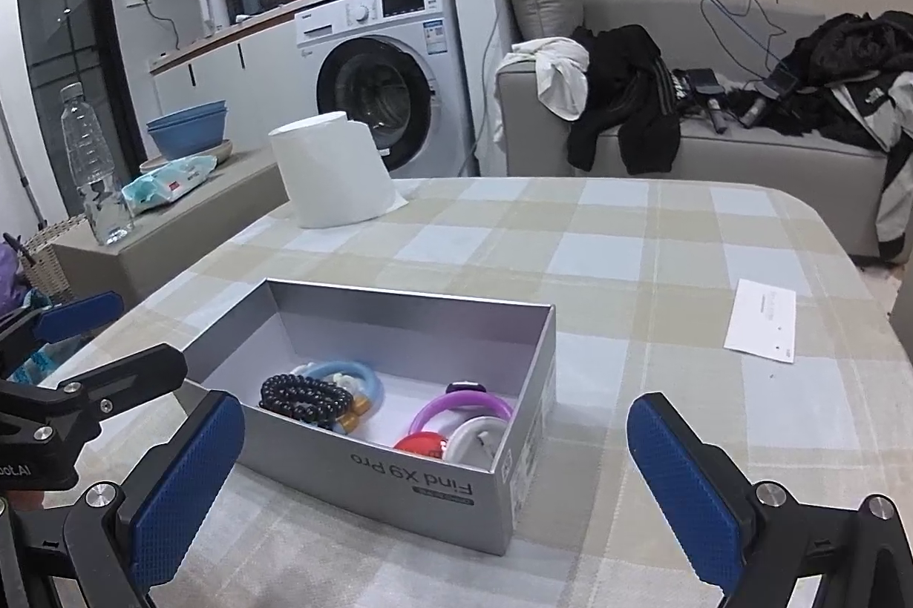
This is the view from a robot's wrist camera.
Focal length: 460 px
For the white paper roll at column 336, row 179, the width is 12 centimeters.
As the crow flies, the white card at column 761, row 329 to the box at column 423, row 342 is 22 centimeters.
